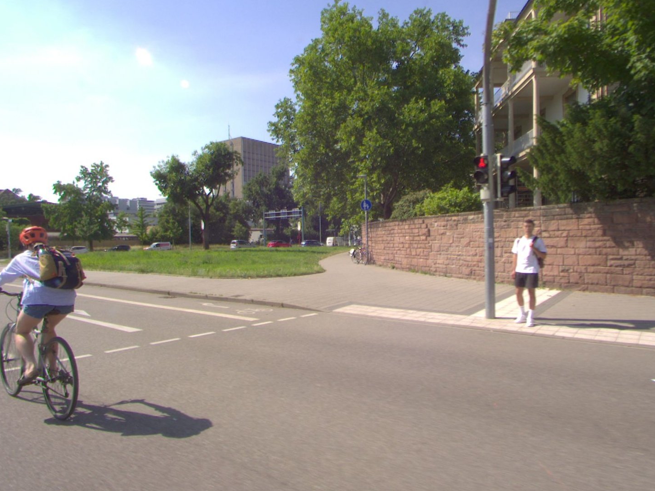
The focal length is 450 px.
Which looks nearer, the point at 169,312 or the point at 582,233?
the point at 169,312

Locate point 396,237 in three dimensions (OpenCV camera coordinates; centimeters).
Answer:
(311, -35, 2024)

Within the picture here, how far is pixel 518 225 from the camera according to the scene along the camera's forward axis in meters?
13.6

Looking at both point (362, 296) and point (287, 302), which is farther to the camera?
point (362, 296)

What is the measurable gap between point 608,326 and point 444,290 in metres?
5.49

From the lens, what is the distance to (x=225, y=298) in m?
12.7

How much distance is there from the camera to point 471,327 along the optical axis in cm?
836

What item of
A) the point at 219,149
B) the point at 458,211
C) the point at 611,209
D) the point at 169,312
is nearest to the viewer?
the point at 169,312

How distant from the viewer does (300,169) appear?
31395 millimetres

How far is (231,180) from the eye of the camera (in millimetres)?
47250

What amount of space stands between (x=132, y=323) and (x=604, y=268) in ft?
37.4

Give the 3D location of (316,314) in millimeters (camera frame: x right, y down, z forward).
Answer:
(-249, 1496, 10084)

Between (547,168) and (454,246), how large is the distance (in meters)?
4.97

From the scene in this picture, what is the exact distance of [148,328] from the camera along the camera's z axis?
8.47 metres

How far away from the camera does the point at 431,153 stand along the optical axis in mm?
28335

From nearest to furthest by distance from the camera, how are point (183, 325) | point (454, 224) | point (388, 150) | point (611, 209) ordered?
point (183, 325), point (611, 209), point (454, 224), point (388, 150)

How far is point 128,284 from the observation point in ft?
54.3

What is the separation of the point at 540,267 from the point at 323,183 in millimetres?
31070

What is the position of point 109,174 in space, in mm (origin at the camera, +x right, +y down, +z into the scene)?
(-37576, -11759, 77984)

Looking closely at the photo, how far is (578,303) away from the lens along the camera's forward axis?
10253 millimetres

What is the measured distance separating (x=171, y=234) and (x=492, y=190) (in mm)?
76228

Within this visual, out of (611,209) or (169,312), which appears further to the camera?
(611,209)

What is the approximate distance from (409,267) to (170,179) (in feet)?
109
